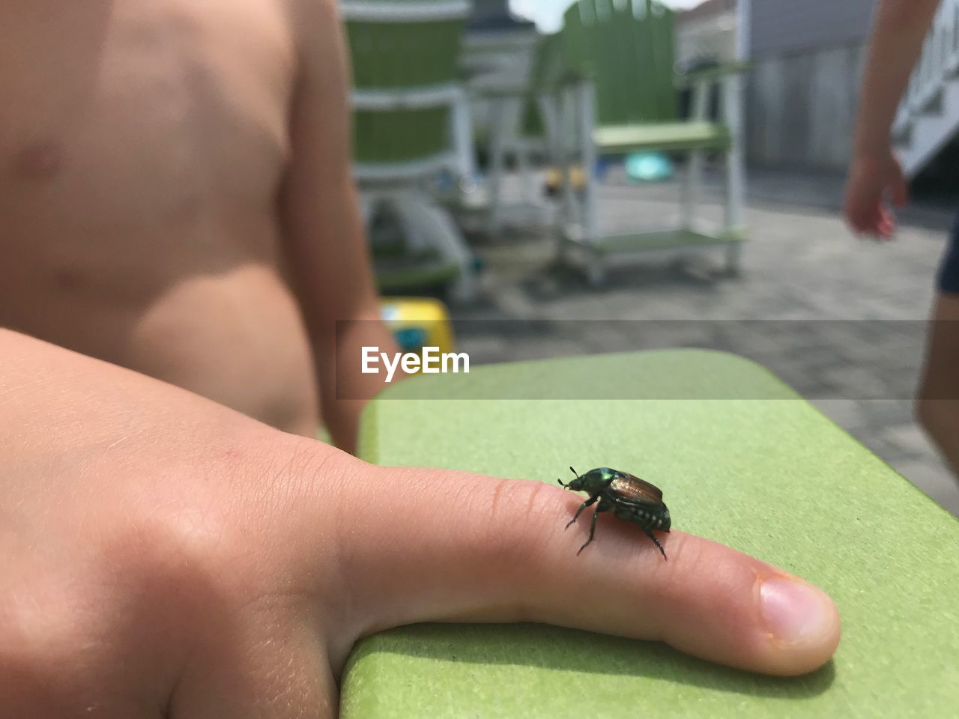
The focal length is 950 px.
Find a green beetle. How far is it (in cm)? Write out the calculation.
Location: (620, 500)
Endpoints: (557, 479), (668, 520)
Span in pixels = √((668 - 557)² + (520 - 479)²) = 118 px
Actual span ≈ 1.2 cm
Depth = focal length × actual span / span in pixels = 950 × 1.2 / 118 = 9.7 cm
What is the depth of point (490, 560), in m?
0.095
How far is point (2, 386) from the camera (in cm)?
9.7
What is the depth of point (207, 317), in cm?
12.7
